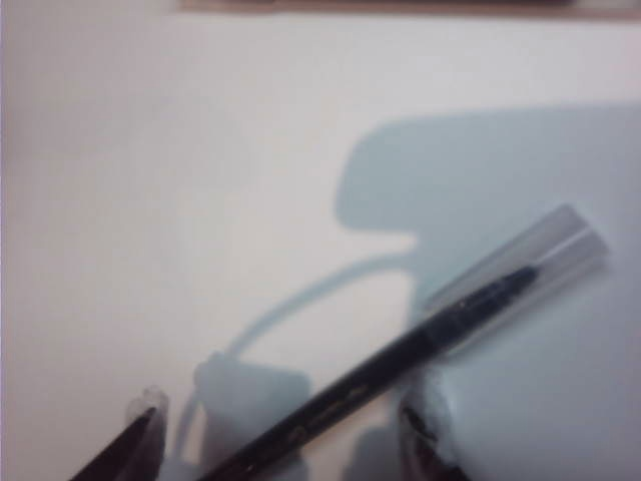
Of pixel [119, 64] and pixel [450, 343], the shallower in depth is pixel [450, 343].
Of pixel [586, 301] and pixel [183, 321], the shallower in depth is pixel [586, 301].
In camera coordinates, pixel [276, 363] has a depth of 11.7 cm.
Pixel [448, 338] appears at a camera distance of 10.1 cm.
